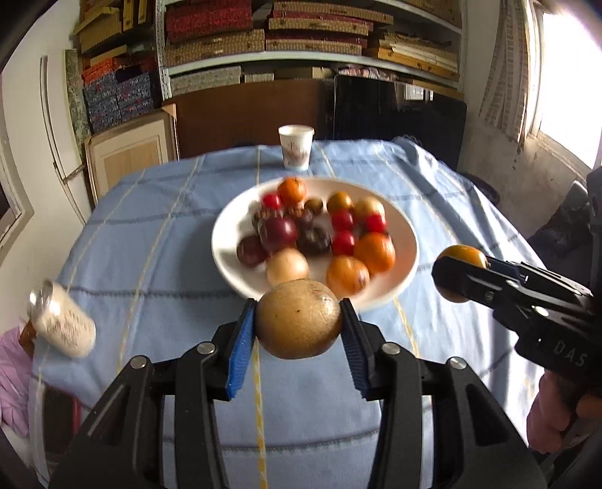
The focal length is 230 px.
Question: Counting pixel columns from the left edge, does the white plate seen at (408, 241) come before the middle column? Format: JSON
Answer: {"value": "no"}

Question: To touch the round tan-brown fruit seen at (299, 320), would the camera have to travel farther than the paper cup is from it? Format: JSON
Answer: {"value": "no"}

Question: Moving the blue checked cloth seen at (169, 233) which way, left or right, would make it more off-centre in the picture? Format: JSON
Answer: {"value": "left"}

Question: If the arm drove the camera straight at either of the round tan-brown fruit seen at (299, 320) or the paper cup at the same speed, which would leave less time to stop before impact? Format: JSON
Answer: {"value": "the round tan-brown fruit"}

